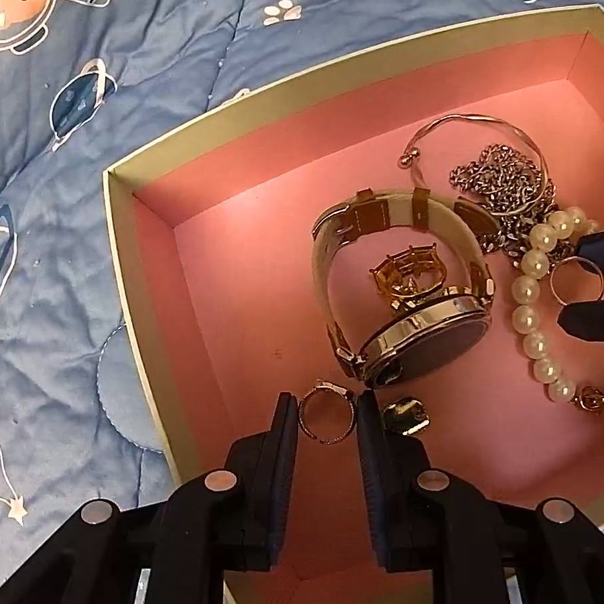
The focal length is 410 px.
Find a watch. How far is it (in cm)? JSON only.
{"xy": [436, 325], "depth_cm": 10.1}
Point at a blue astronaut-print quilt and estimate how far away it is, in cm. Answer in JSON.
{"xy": [71, 1], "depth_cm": 13.1}
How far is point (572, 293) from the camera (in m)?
0.132
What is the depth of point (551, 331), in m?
0.130
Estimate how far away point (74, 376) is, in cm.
14.8
